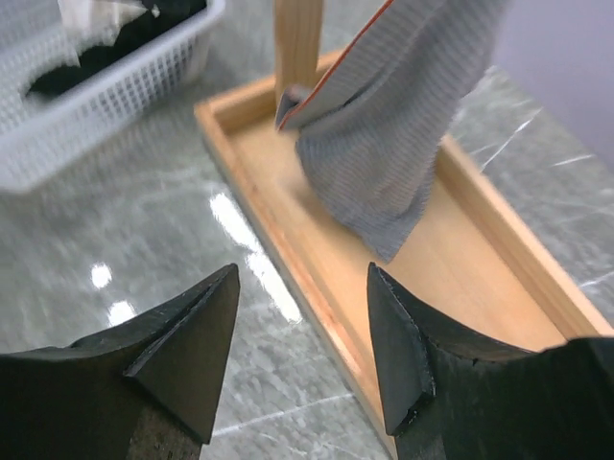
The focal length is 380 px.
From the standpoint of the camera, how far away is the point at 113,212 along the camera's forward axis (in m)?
0.422

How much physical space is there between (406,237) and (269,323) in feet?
0.580

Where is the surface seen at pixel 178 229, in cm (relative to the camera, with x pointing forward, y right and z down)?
(41.9, -15.1, 0.2)

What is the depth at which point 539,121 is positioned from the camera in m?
0.513

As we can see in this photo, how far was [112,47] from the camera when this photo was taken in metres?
0.451

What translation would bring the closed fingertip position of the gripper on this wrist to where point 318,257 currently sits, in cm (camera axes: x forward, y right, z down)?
(26.3, 0.9, 1.3)

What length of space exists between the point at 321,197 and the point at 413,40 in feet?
0.635

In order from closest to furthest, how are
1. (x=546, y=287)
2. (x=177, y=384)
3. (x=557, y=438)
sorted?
(x=557, y=438)
(x=177, y=384)
(x=546, y=287)

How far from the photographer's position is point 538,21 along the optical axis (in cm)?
47.1

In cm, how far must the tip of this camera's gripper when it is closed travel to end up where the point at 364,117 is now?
19.8

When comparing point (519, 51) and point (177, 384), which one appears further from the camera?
point (519, 51)

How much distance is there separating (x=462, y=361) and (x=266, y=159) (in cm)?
41.9

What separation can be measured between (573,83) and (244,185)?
43.6 centimetres

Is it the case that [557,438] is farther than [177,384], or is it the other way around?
[177,384]

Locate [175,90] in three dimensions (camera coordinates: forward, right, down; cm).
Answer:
(48.2, -17.9, -17.7)

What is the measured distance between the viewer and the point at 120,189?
17.04 inches

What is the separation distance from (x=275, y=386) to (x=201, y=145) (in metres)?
0.292

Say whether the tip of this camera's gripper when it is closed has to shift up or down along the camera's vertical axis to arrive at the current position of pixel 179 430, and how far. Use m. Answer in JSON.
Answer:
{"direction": "down", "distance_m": 0.029}

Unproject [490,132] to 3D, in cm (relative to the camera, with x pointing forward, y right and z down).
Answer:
(50.0, 23.5, -12.7)

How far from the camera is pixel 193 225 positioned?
422 mm

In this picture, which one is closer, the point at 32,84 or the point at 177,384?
the point at 177,384

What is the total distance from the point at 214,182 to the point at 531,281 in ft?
1.212

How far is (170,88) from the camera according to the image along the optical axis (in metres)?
0.469

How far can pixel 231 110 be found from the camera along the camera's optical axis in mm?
434

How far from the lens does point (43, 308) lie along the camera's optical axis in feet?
1.236

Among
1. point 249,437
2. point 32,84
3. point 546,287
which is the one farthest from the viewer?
point 32,84

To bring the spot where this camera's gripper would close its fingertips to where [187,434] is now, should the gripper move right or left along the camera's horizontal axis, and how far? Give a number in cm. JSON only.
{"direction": "left", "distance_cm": 2.6}
